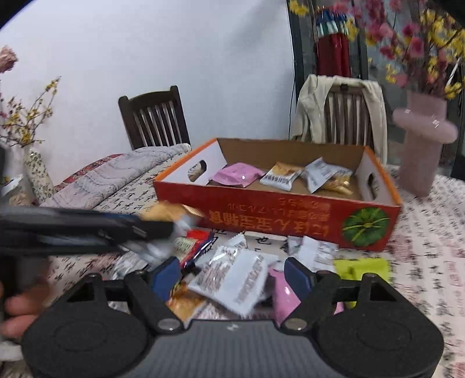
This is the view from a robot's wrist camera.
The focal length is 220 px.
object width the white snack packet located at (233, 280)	5.1 centimetres
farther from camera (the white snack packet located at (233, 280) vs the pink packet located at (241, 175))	The pink packet
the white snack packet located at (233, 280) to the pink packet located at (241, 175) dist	25.1 centimetres
